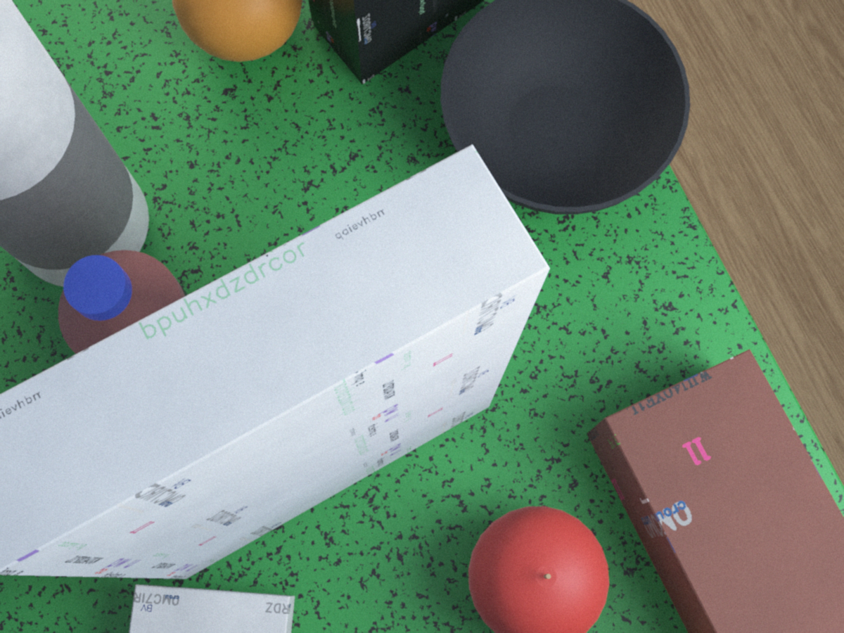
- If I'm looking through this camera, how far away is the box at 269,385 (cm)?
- ~35.5 cm
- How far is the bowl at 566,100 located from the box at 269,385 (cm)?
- ~41.3 cm
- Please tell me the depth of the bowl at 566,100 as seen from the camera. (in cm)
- ~70.3 cm
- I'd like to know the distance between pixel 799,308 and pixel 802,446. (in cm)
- ~89.5 cm
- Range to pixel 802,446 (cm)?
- ~58.7 cm
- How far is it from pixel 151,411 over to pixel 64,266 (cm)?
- ~30.9 cm
